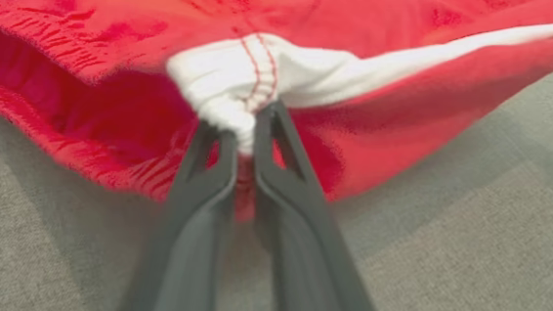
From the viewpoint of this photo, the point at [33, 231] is 177 mm away.
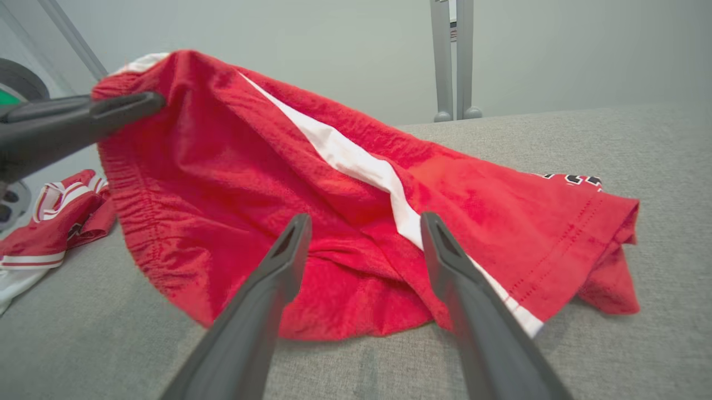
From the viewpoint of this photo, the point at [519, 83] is 586 mm away.
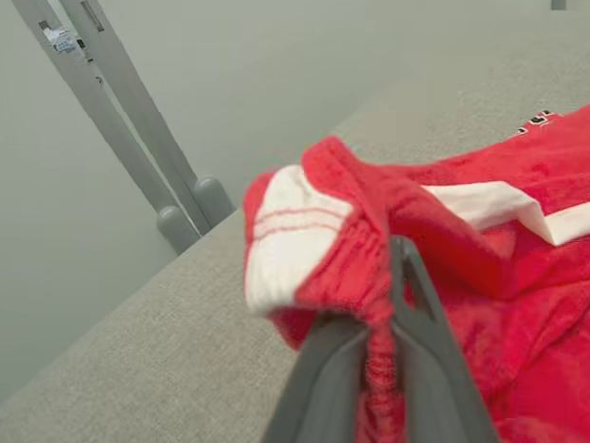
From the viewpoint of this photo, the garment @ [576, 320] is 200 mm away.
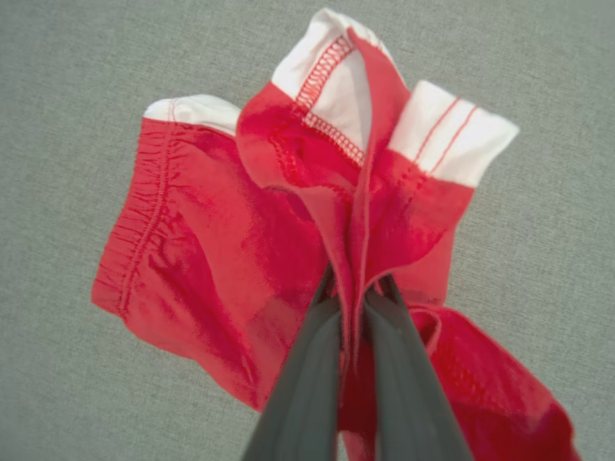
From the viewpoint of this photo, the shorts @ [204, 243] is 182 mm away.
